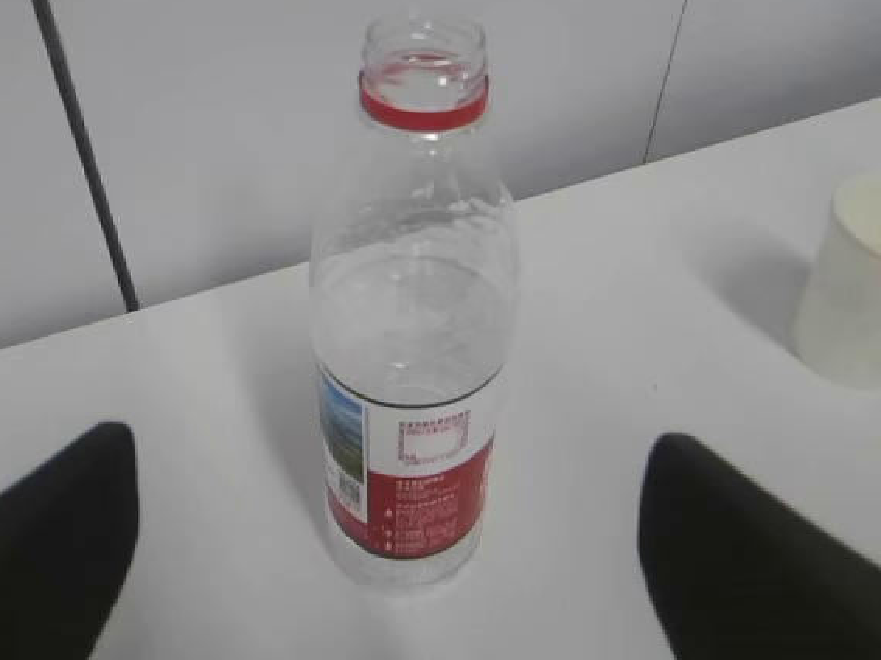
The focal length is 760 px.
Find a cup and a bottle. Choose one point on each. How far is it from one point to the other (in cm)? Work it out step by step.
Cup: pixel (842, 295), depth ≈ 35.7 cm
Bottle: pixel (415, 365), depth ≈ 21.5 cm
Offset across the image ≈ 20.4 cm
Depth offset = 35.7 - 21.5 = 14.2 cm
Total distance = √(offset across the image² + depth offset²) = √(20.4² + 14.2²) = 24.9 cm
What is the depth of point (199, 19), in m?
0.365
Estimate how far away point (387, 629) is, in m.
0.289
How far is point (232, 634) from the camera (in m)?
0.289
